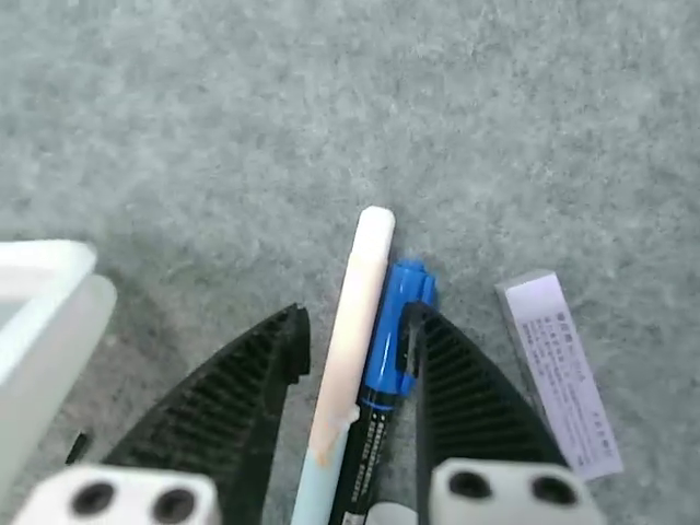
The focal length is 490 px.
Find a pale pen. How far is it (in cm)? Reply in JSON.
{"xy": [352, 283], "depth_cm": 14.8}
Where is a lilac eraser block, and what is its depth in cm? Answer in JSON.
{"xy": [555, 371], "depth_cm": 14.1}
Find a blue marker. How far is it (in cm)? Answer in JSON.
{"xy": [394, 327], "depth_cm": 14.6}
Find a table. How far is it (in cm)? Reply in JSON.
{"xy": [525, 108], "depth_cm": 15.0}
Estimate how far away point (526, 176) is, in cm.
15.1
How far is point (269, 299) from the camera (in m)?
0.161
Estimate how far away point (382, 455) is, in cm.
16.0
